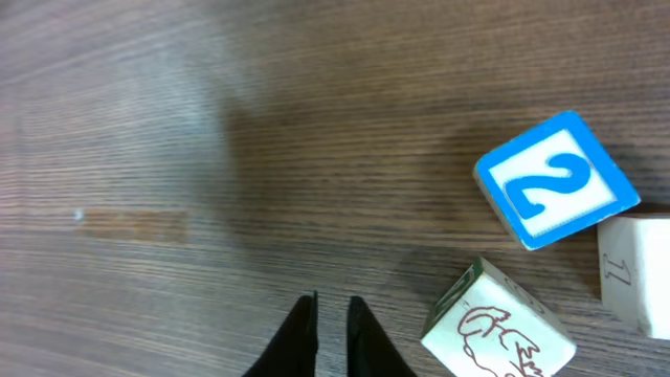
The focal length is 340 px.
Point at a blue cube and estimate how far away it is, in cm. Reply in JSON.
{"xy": [555, 184], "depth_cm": 9.1}
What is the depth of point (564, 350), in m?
0.09
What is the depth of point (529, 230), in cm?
9.3
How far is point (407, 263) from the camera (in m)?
0.14
